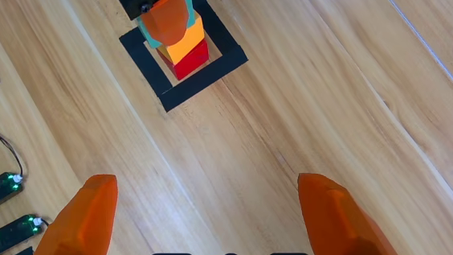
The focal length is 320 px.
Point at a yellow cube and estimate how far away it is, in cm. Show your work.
Location: (175, 52)
Edge pixels: (167, 57), (202, 22)
Span in pixels = √((202 − 167)² + (57 − 22)²) = 49 px
Actual span ≈ 4.2 cm
Depth = focal length × actual span ÷ span in pixels = 320 × 4.2 ÷ 49 = 27.4 cm
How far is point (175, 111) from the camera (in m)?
0.334
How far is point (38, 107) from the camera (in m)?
0.350
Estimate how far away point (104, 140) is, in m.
0.339
